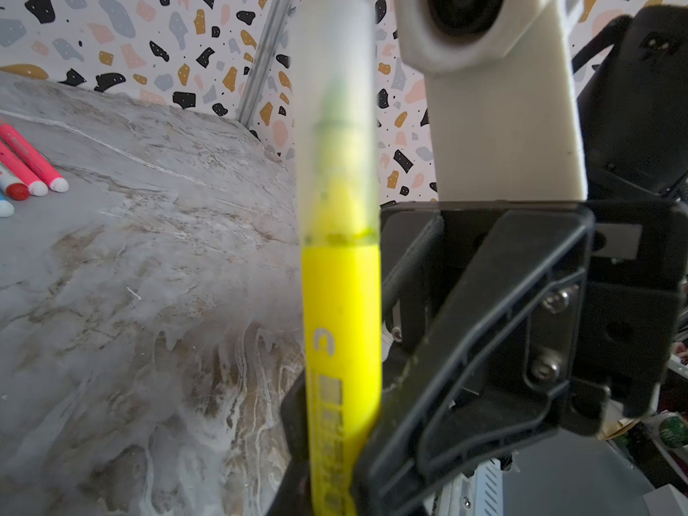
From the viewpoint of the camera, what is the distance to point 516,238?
0.257 ft

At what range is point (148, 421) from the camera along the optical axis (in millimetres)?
218

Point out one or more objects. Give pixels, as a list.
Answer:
- close yellow plastic marker pen [341, 334]

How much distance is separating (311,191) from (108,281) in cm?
31.8

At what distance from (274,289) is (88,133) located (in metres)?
0.33

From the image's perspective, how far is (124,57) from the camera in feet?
1.84

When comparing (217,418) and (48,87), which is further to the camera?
(48,87)

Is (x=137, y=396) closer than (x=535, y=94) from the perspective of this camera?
No

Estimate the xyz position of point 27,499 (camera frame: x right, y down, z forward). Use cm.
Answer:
(-17.8, 12.7, 16.3)

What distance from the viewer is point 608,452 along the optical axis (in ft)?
1.86

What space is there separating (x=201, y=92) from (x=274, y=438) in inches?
29.09

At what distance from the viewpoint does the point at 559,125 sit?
0.277ft

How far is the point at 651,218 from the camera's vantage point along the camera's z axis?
3.16 inches

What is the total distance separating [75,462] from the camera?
7.19 inches

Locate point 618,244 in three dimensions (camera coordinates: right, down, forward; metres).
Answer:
(0.083, -0.004, 0.085)

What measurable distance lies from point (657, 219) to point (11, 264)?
40.0cm

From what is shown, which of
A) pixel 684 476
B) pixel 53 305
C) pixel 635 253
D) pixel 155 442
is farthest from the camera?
pixel 684 476

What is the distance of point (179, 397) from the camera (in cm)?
24.0
